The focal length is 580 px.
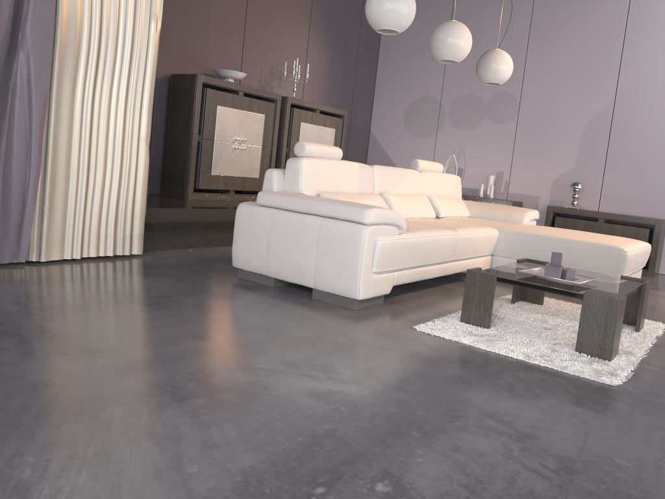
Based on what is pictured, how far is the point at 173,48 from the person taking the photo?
16.8 ft

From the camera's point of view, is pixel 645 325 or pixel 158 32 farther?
pixel 158 32

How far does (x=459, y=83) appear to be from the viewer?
7.05 meters

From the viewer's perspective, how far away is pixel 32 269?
3079mm

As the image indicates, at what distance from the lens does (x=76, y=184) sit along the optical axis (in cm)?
333

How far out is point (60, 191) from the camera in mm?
3264

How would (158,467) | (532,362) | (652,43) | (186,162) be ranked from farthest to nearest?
1. (652,43)
2. (186,162)
3. (532,362)
4. (158,467)

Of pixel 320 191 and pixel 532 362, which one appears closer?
pixel 532 362

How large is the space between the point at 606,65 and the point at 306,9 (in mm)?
3285

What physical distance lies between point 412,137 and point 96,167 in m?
4.75

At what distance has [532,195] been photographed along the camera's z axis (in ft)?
21.5

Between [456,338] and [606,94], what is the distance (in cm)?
462

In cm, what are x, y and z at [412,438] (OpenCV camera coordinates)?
(22, 60, 157)

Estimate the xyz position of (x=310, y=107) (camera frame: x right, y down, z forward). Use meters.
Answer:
(-0.24, -1.21, 6.15)

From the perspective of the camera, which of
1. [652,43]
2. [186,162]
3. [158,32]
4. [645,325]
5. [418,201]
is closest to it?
[645,325]

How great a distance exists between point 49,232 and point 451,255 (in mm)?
2410

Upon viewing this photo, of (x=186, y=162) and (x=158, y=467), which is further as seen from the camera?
(x=186, y=162)

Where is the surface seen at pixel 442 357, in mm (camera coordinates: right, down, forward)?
(444, 550, 2319)

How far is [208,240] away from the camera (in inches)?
174

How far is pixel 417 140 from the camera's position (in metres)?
7.40

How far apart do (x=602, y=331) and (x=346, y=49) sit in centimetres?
543

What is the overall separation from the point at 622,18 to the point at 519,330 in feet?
15.1

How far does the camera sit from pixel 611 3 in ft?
19.8
